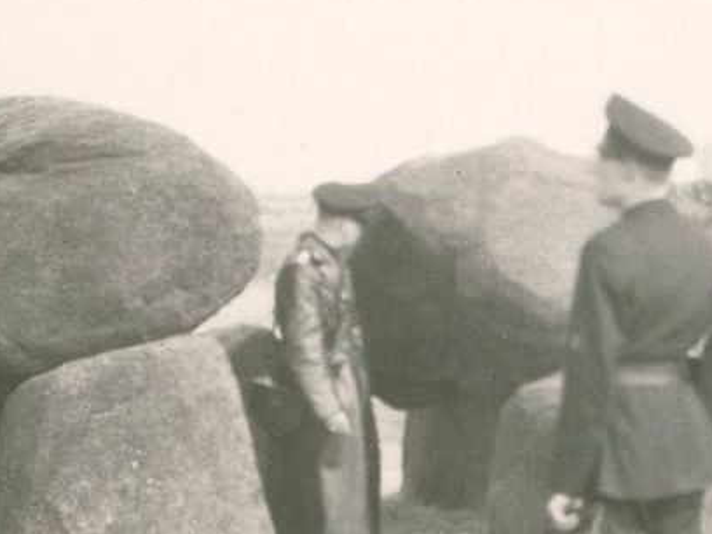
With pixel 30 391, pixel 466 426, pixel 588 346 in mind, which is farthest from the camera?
pixel 466 426

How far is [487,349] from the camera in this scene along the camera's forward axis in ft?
30.1

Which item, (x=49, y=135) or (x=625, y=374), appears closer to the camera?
(x=625, y=374)

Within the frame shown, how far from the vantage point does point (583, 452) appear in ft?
16.9

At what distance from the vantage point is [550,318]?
8.91 meters

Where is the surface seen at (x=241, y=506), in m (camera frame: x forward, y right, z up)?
(7.78, -0.50, -1.06)

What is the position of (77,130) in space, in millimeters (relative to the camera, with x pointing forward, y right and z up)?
(8438, -1307, 645)

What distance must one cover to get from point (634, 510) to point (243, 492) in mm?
2849

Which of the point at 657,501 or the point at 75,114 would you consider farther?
the point at 75,114

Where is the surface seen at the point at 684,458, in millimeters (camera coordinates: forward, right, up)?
(5241, 1001, -582)

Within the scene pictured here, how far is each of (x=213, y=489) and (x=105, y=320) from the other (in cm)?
98

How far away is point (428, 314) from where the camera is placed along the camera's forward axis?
9.34 meters

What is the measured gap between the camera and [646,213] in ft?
17.3

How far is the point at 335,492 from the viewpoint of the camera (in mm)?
8041

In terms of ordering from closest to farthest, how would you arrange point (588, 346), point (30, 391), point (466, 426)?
point (588, 346) < point (30, 391) < point (466, 426)

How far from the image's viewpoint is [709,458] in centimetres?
532

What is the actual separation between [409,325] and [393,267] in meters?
0.32

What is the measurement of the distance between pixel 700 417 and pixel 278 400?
124 inches

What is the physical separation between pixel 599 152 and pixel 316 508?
10.4 feet

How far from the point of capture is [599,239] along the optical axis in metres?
5.19

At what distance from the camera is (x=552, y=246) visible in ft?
29.3

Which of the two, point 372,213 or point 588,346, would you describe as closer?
point 588,346

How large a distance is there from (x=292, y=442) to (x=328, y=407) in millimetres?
300
